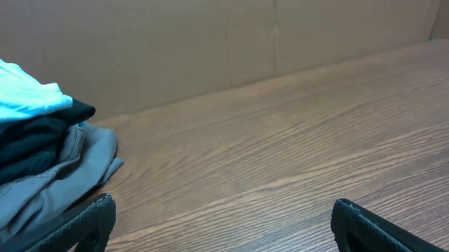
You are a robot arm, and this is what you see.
Does the fabric at <36, 197> lie on the left-hand or right-hand side of the gripper?
A: right
B: left
-> B
How far must I push the gripper forward so the fingertips line up with the fabric at <36, 197>?
A: 9.2 centimeters
B: 14.3 centimeters
-> B
